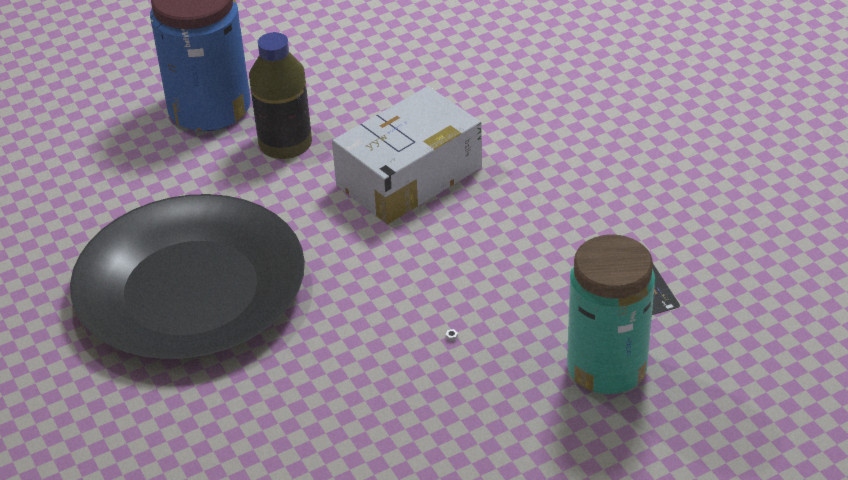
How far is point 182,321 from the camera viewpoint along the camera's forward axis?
4.909ft

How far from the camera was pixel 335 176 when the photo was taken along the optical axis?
162.4 centimetres

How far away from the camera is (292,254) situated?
5.030 ft

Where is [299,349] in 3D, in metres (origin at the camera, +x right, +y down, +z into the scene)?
(-0.113, 0.099, 1.471)

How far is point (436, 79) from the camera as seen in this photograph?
1753 mm

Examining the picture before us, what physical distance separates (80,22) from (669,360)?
818 mm

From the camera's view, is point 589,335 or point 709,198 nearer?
point 589,335

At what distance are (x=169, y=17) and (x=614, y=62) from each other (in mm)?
487

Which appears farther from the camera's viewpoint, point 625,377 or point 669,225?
point 669,225

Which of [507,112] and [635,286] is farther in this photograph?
[507,112]

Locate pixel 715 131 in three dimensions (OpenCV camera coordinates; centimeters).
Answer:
(30.1, -11.2, 167.3)

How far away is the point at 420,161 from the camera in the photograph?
157.0cm

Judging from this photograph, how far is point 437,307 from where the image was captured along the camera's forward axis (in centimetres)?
150.3

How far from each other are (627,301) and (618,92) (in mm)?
442

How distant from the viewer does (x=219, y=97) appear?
1.671 meters

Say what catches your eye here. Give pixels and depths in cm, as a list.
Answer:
- plate (187, 276): 153.9 cm
- bottle (279, 99): 161.3 cm

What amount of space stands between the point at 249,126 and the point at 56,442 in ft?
1.459

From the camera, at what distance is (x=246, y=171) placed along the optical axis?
1654mm
